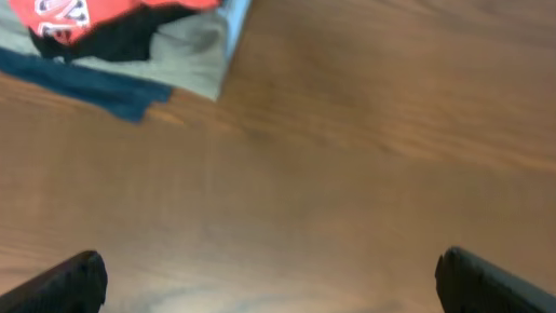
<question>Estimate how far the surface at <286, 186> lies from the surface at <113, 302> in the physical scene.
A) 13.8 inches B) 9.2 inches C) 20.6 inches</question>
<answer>B</answer>
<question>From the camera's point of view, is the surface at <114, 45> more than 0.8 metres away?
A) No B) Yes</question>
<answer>A</answer>
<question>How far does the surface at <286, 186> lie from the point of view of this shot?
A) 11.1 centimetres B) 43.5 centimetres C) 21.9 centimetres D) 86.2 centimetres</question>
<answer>B</answer>
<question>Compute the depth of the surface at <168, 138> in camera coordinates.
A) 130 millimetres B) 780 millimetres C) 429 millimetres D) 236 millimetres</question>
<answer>C</answer>
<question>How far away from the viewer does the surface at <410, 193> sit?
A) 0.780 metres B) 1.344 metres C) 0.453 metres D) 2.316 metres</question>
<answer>C</answer>
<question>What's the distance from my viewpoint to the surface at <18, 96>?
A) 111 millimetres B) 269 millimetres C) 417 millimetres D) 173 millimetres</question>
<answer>C</answer>
